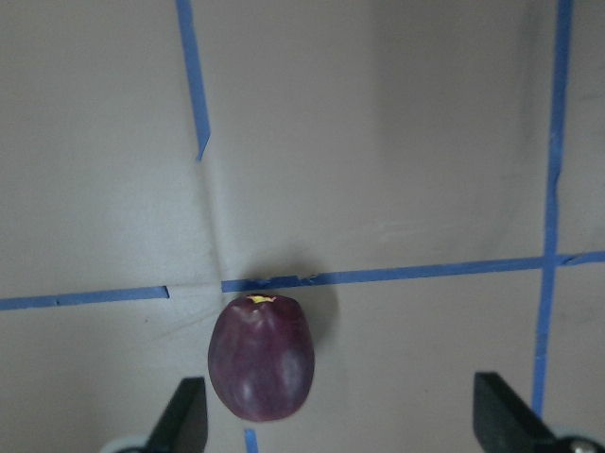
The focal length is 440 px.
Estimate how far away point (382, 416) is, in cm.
37.6
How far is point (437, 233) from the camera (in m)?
0.325
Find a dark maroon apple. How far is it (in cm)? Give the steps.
Position in the image: (261, 358)
Opposite edges: (261, 294), (261, 420)
Apparent span = 420 - 294 = 126 px
Physical span: about 8.4 cm
Depth = focal length * physical span / apparent span = 440 * 8.4 / 126 = 29.3 cm
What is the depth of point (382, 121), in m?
0.301
